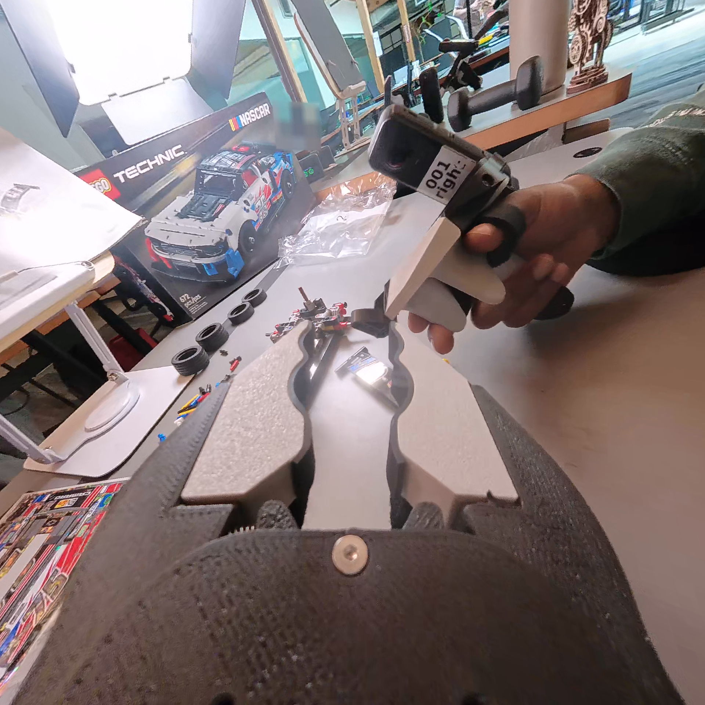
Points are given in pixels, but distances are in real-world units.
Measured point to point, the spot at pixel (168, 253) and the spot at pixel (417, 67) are 219 inches apart.
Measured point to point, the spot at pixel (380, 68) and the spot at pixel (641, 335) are 263 inches apart.
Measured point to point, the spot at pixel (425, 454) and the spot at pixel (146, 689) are 2 inches apart.
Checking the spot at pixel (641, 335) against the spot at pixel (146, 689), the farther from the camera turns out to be the spot at pixel (641, 335).
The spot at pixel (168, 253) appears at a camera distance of 20 inches.
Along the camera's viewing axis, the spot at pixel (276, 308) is 18 inches out.
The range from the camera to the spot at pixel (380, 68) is 194 inches.
